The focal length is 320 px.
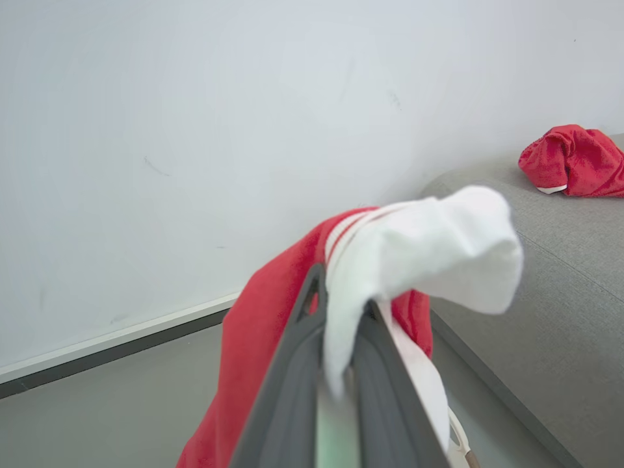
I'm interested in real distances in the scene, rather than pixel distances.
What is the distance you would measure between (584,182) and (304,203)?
18.51 inches

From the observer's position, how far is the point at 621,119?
3.495 feet

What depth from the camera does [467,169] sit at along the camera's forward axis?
59.7 cm

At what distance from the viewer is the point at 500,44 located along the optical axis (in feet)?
2.116

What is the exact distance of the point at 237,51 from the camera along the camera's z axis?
0.450 meters

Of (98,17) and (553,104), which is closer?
(98,17)

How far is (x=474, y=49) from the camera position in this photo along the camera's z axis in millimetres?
625

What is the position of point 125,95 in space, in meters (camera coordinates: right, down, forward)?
(-0.240, -0.178, 0.420)

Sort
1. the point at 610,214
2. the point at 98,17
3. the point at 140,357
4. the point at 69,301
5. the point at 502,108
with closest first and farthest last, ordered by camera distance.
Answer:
the point at 98,17 < the point at 610,214 < the point at 69,301 < the point at 140,357 < the point at 502,108

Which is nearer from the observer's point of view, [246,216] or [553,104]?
[246,216]

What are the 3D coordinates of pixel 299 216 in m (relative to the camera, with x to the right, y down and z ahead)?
(-0.024, -0.037, 0.659)

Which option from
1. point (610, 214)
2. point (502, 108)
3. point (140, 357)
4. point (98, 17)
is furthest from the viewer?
point (502, 108)

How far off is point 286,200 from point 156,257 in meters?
0.254

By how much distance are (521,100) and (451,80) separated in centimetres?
27.2

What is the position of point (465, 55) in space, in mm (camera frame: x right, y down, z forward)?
(306, -356, 622)

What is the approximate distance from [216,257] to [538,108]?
35.31 inches

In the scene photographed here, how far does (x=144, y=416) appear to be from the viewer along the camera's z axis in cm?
54.6

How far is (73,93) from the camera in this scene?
39.5 centimetres

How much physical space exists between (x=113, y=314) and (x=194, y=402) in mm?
219

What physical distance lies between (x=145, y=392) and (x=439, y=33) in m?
0.852

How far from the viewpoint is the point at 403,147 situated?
2.247 feet

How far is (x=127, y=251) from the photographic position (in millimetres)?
533

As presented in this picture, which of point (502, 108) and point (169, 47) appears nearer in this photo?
point (169, 47)
